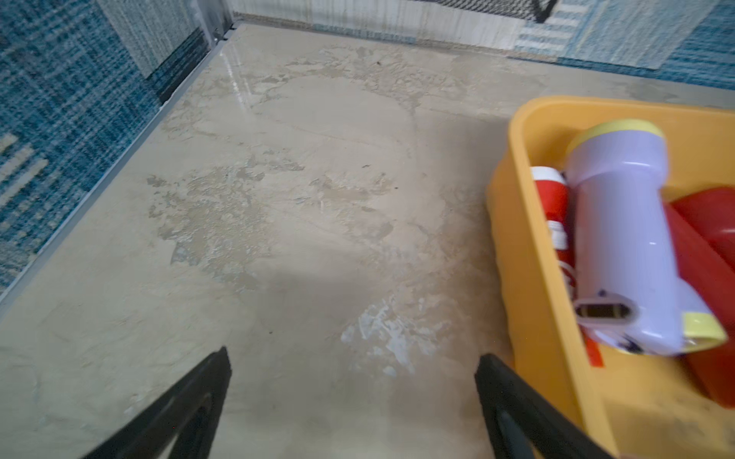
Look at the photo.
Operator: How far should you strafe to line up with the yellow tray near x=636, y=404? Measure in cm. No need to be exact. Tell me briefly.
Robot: From here, 16 cm to the right.
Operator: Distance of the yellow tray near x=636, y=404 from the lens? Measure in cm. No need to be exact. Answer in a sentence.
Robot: That's 15 cm.
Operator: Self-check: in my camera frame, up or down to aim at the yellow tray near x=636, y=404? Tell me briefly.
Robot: Direction: down.
